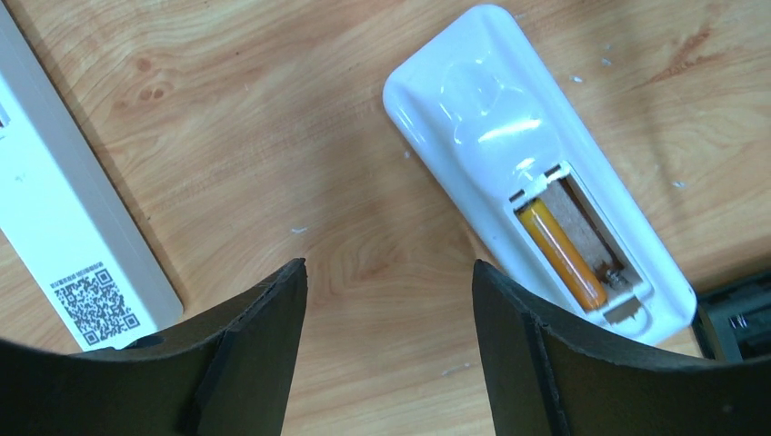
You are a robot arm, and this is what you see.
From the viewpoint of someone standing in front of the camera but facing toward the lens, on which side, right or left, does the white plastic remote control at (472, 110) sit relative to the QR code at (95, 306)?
Left.

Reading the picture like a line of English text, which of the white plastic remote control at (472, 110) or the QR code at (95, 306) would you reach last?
The white plastic remote control.

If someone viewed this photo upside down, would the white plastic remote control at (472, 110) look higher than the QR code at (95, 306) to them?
No.

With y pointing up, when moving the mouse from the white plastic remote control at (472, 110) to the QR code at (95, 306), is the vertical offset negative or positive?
Negative.

